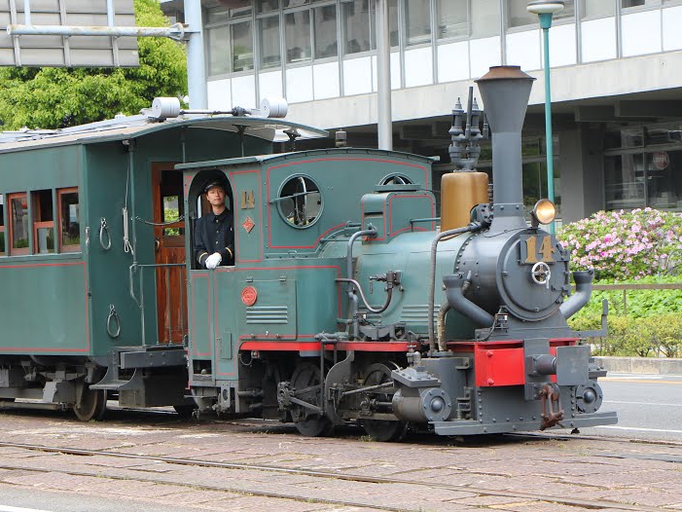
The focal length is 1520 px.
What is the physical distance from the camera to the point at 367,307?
13.6 metres

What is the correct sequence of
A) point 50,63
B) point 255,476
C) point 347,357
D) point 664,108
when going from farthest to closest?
point 664,108 > point 50,63 > point 347,357 > point 255,476

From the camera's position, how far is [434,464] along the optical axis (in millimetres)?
11774

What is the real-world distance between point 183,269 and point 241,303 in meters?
1.94

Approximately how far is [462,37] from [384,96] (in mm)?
12468

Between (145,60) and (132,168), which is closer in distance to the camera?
(132,168)

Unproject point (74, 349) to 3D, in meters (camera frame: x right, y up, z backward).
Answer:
(-2.78, -0.98, -15.81)

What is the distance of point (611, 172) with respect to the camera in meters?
35.3

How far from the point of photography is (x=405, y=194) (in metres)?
14.2

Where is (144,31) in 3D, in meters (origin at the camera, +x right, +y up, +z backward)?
(-3.01, 3.43, -23.22)

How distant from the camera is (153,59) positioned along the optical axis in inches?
1419

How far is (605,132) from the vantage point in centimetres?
3539

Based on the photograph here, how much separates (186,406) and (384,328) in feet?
13.0

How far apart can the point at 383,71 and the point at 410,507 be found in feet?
44.8

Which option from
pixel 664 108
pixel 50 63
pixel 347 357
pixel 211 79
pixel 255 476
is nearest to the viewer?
pixel 255 476

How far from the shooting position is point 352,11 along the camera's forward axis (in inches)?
1467

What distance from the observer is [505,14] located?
33818 millimetres

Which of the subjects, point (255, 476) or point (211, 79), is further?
point (211, 79)

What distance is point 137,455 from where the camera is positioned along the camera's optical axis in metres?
13.0

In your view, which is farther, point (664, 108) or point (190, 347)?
point (664, 108)

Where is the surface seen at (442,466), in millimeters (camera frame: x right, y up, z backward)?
(768, -1601, -11635)

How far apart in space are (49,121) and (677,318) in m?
18.2

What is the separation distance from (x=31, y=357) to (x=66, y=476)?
504cm
